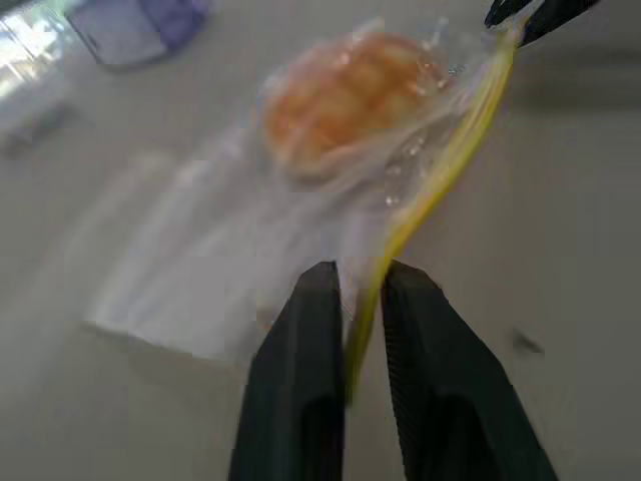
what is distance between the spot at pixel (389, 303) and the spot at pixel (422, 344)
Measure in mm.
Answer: 18 millimeters.
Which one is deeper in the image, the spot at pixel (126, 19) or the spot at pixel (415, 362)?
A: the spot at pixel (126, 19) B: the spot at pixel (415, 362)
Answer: A: the spot at pixel (126, 19)
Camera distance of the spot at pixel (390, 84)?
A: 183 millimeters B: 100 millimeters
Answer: A: 183 millimeters
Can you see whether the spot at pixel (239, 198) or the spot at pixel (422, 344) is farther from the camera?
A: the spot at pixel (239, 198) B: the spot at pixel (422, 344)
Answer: A: the spot at pixel (239, 198)
